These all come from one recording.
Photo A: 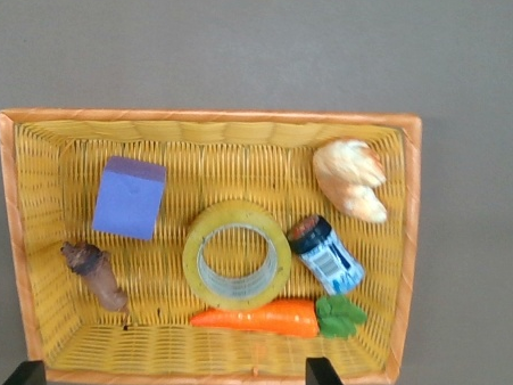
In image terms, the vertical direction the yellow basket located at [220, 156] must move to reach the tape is down.
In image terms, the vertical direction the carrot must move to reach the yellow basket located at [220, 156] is up.
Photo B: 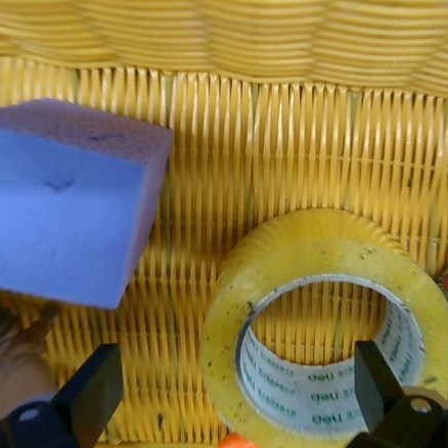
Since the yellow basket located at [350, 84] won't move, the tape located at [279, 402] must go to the right in the image to meet it.
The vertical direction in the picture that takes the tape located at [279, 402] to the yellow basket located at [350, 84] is up.
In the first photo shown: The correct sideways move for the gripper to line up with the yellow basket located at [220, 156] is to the right.
